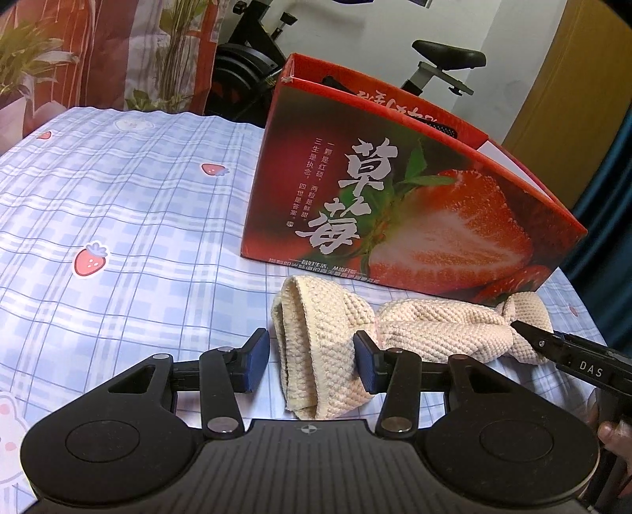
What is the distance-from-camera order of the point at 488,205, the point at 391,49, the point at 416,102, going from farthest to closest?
the point at 391,49 → the point at 416,102 → the point at 488,205

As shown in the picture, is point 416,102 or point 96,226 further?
point 416,102

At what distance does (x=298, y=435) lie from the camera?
0.057 meters

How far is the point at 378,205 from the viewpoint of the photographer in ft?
0.596

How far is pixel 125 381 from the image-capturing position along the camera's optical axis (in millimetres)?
75

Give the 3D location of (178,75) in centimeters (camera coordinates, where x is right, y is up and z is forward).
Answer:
(-35.5, 51.5, 61.0)

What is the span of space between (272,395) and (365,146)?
5.73 inches

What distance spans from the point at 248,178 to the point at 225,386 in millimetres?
249

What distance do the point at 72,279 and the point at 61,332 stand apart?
0.133 ft

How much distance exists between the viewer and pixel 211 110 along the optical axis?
3.050 feet

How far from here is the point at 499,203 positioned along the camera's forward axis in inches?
7.00

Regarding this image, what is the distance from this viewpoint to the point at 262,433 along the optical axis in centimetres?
5.7

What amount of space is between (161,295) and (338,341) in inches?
4.42

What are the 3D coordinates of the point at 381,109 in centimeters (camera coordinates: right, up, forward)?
(3.8, 8.5, 13.9)

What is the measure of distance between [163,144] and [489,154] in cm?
43.4

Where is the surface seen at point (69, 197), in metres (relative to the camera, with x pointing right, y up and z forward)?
(-0.215, 0.063, 0.192)

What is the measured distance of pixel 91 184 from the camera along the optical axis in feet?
0.696

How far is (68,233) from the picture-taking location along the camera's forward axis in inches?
6.65

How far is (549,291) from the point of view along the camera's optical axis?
0.348m

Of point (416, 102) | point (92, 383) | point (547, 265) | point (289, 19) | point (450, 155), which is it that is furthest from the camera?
point (289, 19)

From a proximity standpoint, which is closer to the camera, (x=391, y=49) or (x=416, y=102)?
(x=416, y=102)

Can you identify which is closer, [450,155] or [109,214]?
[450,155]

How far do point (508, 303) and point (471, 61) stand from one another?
0.823 metres
